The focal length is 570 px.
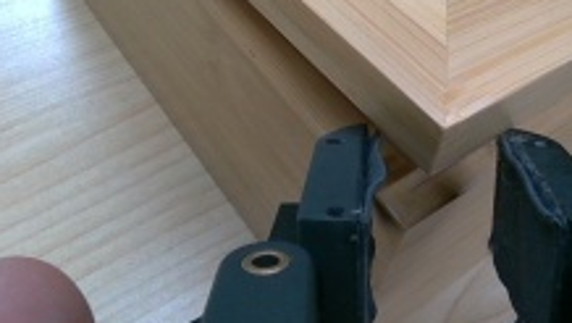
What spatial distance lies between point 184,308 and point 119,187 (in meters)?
0.049

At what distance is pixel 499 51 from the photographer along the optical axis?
0.087 meters

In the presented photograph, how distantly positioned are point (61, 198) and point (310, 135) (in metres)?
0.114

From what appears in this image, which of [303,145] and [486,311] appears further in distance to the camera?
[486,311]

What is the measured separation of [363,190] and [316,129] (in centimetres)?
2.9

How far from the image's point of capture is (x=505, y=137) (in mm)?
88

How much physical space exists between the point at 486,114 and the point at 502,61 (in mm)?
10

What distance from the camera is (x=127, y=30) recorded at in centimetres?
21.3

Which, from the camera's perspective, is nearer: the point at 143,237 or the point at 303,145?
the point at 303,145

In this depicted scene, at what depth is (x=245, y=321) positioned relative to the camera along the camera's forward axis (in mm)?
61

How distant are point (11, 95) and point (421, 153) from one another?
0.177 meters

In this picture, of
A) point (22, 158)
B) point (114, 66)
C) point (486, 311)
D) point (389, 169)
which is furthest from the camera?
point (114, 66)

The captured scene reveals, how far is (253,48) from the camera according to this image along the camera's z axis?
12.1 centimetres

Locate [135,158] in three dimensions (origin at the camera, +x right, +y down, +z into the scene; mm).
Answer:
(-50, -1, 203)

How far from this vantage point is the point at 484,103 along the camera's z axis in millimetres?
79

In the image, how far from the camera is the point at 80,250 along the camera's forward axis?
18.1 cm

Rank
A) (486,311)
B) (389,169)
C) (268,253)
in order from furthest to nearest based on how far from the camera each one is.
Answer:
(486,311)
(389,169)
(268,253)

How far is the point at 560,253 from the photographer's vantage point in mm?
68

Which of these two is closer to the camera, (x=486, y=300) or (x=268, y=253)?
(x=268, y=253)

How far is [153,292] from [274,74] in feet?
0.291

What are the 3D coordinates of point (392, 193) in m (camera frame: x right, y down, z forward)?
(0.018, 0.005, 0.094)

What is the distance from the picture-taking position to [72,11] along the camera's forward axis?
0.806 ft

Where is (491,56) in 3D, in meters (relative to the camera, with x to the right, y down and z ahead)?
(0.032, -0.017, 0.086)
